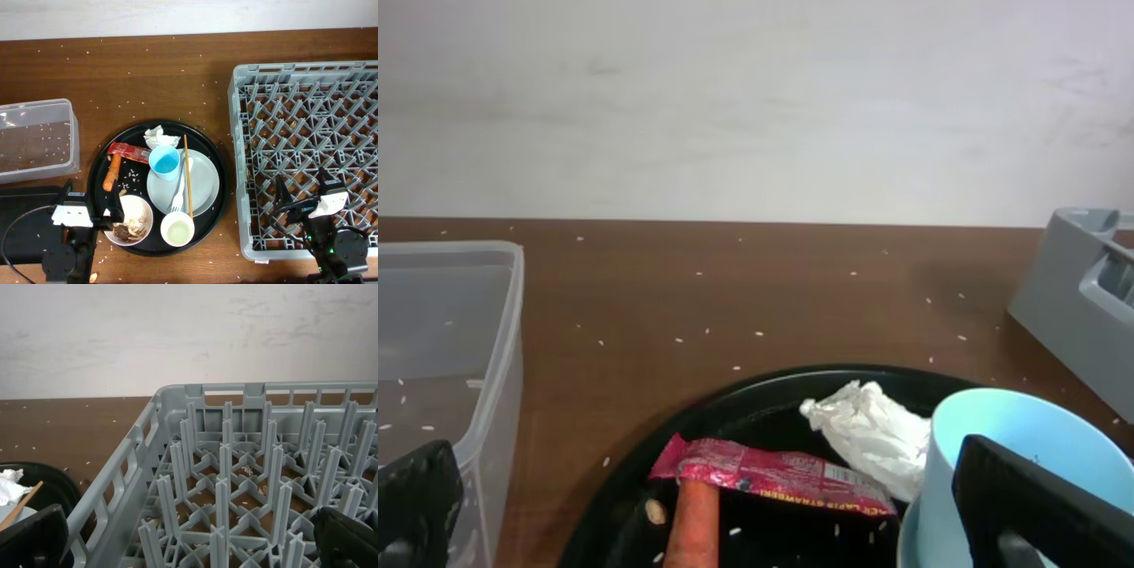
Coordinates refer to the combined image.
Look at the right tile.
the red wrapper at column 776, row 471 camera range:
0.267 m
Hand cam up/down from the gripper axis for the red wrapper at column 776, row 471:
Down
